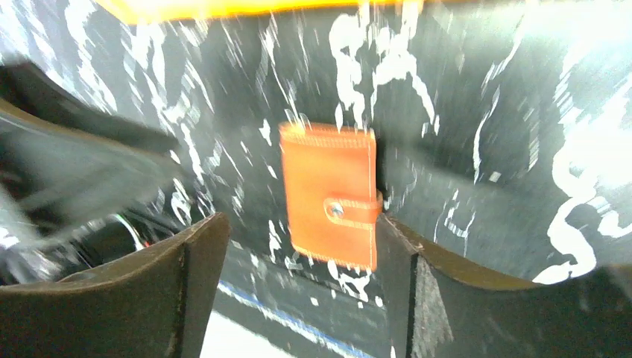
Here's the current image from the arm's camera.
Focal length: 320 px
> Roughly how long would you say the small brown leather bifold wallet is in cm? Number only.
10.8
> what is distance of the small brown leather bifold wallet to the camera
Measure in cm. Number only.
23.0
